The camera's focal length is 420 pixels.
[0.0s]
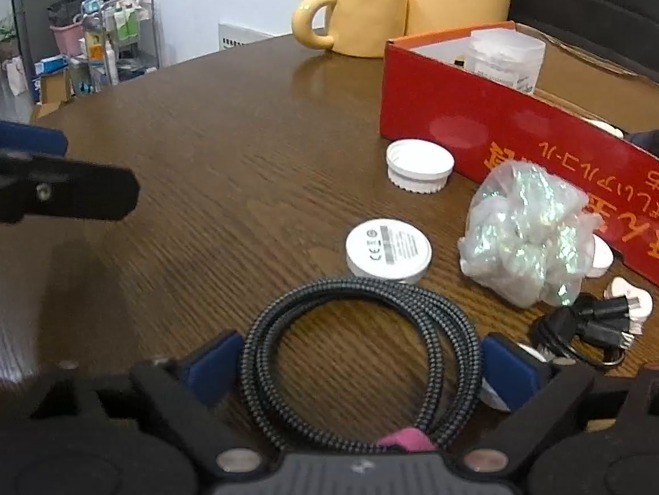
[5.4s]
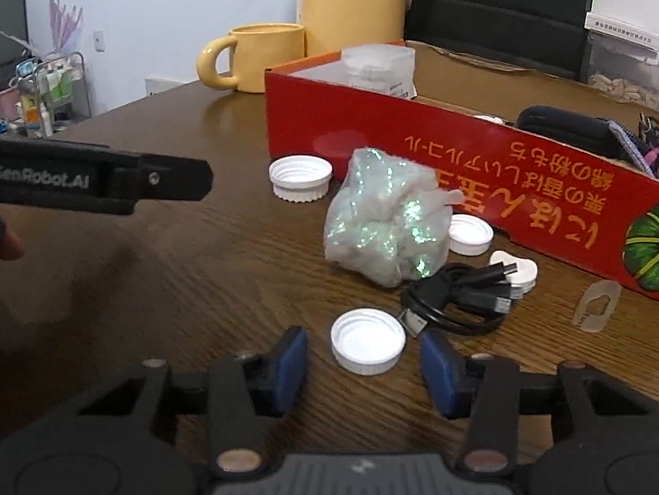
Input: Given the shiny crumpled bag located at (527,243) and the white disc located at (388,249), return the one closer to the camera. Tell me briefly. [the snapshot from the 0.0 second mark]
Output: The shiny crumpled bag.
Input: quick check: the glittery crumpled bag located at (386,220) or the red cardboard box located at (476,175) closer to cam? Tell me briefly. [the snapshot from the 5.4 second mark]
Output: The glittery crumpled bag, it seems.
